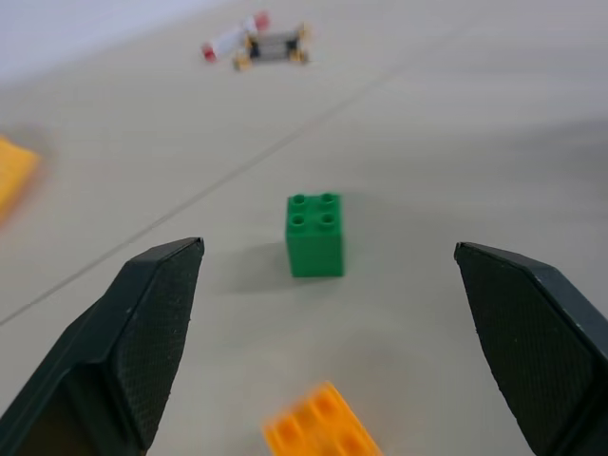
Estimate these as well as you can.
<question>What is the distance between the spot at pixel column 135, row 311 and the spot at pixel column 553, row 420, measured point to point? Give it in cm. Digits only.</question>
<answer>7.5</answer>
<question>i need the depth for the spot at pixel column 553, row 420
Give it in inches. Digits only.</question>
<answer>2.5</answer>
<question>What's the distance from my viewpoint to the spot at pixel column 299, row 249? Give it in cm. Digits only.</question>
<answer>21.1</answer>
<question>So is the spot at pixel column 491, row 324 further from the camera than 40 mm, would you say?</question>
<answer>Yes</answer>
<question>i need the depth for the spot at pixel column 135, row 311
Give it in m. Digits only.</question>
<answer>0.063</answer>
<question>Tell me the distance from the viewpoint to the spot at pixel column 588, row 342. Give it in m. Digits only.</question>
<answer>0.059</answer>
